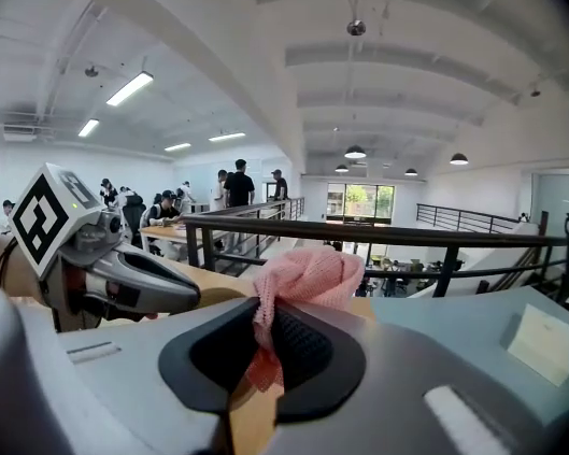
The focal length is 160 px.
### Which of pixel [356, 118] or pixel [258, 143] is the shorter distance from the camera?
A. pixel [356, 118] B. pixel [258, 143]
A.

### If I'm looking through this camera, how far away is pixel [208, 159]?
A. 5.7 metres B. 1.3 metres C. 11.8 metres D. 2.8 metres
A.

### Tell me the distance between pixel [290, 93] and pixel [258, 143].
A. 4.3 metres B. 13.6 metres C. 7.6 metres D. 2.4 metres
D.

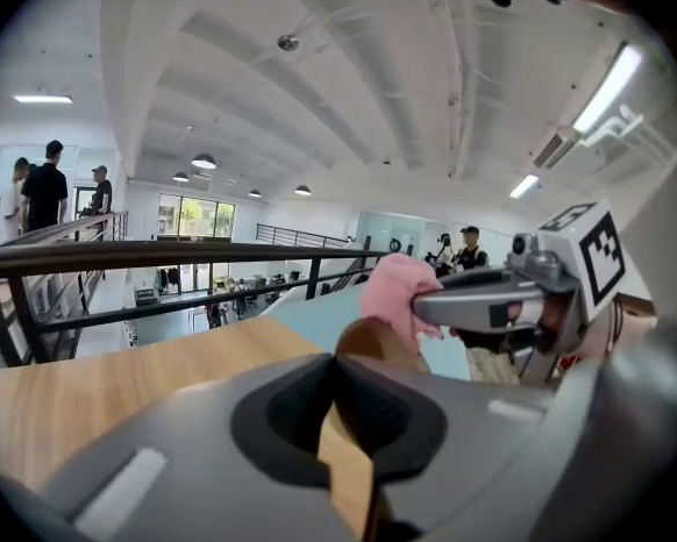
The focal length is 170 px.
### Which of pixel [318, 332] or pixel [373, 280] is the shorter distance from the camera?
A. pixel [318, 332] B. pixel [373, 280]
B.

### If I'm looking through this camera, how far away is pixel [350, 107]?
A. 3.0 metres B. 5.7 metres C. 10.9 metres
A.

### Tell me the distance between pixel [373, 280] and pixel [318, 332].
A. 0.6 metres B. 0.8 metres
A.

